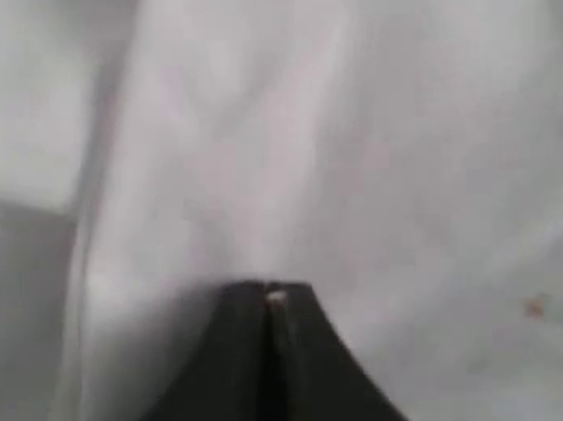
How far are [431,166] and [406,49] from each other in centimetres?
2.1

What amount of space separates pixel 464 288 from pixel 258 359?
2.31 inches

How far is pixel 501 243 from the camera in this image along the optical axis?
14.1 centimetres

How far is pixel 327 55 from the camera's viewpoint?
131mm

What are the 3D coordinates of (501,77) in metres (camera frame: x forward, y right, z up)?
(0.131, 0.036, 0.022)

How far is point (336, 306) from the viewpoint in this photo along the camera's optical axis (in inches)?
5.59

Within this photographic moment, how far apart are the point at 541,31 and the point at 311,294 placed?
0.058 m

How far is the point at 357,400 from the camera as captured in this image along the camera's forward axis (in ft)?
0.281

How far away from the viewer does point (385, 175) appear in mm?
137

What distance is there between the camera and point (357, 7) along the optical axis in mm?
129

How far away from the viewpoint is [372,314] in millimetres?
142

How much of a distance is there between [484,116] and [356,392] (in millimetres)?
63

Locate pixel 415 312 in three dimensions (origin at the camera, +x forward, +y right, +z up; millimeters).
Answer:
(143, 24, -18)

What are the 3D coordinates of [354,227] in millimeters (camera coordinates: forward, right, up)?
(139, 13, -3)

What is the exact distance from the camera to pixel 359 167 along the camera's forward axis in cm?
13.6

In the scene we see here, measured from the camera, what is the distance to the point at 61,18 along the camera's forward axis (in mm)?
128

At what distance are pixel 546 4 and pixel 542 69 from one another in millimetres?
11
